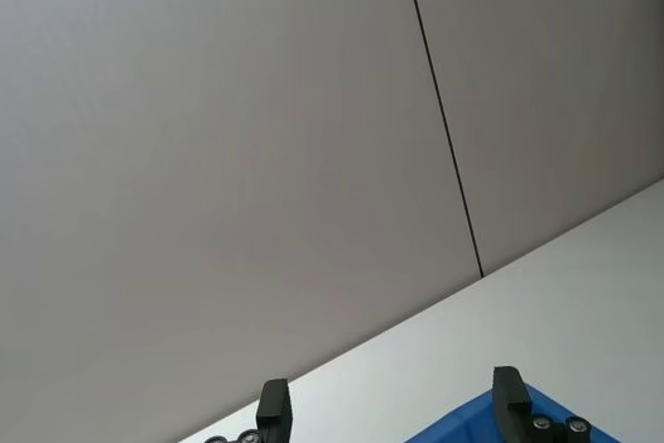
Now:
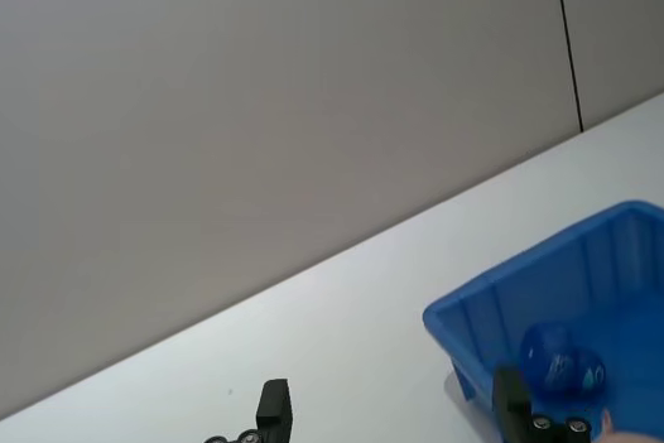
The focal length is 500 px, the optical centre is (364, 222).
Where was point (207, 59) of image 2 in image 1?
[96, 219]
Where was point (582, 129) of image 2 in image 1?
[482, 274]
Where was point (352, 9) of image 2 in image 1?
[252, 169]
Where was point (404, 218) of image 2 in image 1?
[307, 371]
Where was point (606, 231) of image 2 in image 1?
[489, 416]
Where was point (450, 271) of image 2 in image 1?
[346, 441]
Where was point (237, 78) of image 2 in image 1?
[128, 237]
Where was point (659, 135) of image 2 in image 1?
[550, 284]
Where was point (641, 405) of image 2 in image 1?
out of view
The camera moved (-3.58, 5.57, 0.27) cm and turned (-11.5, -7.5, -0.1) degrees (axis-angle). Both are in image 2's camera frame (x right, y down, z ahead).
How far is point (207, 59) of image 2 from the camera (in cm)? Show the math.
Same point in image 1: (96, 219)
Lens distortion: small
Without the rotation = (96, 219) rotated by (11.5, 7.5, 0.1) degrees = (171, 120)
Disparity in y = 120 - 59 = 61 px
Pixels from centre = 120 - 222 = -102 px
Depth = (focal length * move down - pixels from centre * move ahead) / disparity = (500 * 5.57 - (-102) * 0.27) / 61 = (2785 - (-27.54)) / 61 = 2812.54 / 61 = 46.1 cm
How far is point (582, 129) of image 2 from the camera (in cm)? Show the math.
Same point in image 1: (482, 274)
Lens distortion: small
Without the rotation = (482, 274) rotated by (11.5, 7.5, 0.1) degrees = (554, 173)
Disparity in y = 173 - 129 = 44 px
Pixels from centre = 173 - 222 = -49 px
Depth = (focal length * move down - pixels from centre * move ahead) / disparity = (500 * 5.57 - (-49) * 0.27) / 44 = (2785 - (-13.23)) / 44 = 2798.23 / 44 = 63.6 cm
